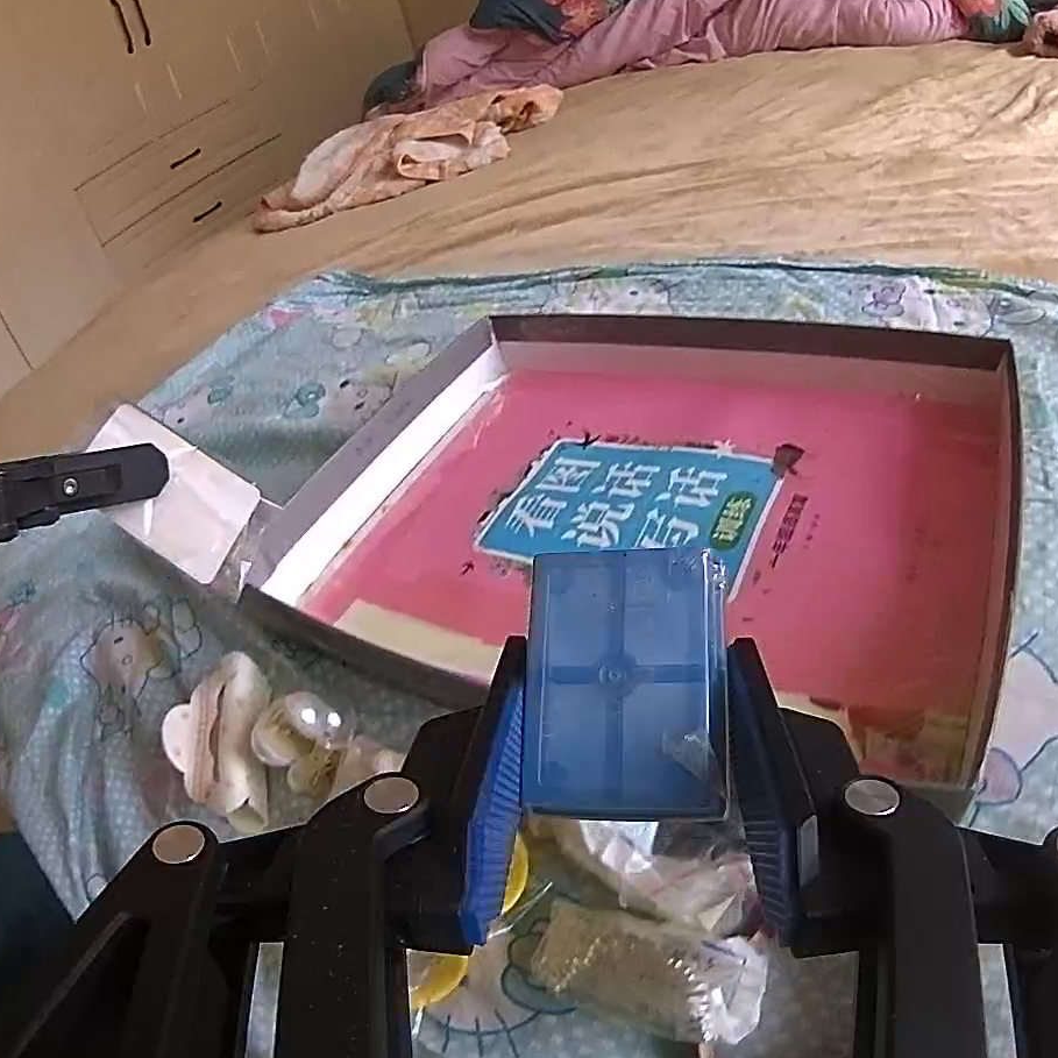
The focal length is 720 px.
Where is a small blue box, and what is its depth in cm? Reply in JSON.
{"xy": [625, 661], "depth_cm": 10.6}
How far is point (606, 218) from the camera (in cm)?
62.5
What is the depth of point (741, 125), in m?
0.817
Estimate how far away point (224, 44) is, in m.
1.788
